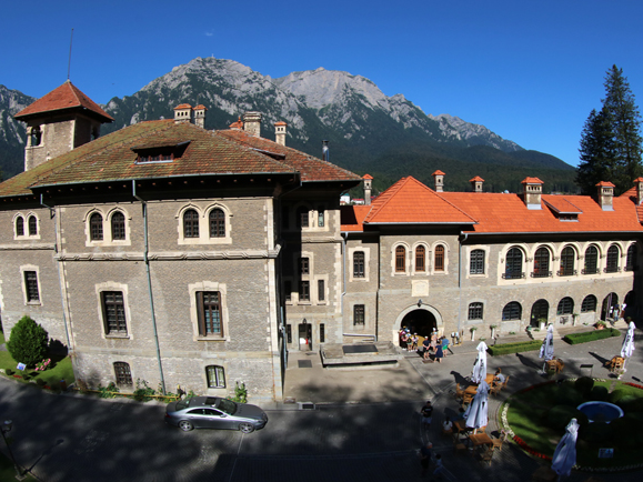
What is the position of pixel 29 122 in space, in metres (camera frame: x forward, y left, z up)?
(31.69, 23.45, 9.50)

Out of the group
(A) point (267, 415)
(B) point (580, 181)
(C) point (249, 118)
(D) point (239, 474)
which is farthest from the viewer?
(B) point (580, 181)

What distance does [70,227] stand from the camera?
19061 mm

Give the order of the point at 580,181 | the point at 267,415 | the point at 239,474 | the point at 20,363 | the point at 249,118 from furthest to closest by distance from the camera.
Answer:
the point at 580,181 > the point at 249,118 > the point at 20,363 > the point at 267,415 > the point at 239,474

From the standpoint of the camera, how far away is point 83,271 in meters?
19.3

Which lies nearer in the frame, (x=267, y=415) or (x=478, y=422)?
(x=478, y=422)

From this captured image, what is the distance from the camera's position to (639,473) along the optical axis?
45.8 ft

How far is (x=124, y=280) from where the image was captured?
1893cm

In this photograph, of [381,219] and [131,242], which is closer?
[131,242]

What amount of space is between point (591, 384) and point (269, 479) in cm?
1617

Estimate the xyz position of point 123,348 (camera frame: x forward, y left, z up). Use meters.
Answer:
(19.52, 9.83, -5.34)

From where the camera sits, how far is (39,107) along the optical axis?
3088 cm

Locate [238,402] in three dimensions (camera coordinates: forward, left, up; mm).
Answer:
(18636, 3976, -7743)

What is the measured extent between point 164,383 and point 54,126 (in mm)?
24124

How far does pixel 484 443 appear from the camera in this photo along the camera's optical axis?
15.0 meters

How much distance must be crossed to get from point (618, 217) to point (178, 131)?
3340cm

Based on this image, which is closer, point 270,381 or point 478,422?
point 478,422

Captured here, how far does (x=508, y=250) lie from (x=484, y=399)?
15.5 metres

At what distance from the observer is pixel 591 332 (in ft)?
90.8

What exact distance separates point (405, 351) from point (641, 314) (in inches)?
809

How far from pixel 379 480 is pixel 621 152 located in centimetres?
5414

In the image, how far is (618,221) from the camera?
30.3 meters

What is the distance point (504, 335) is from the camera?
28092 millimetres
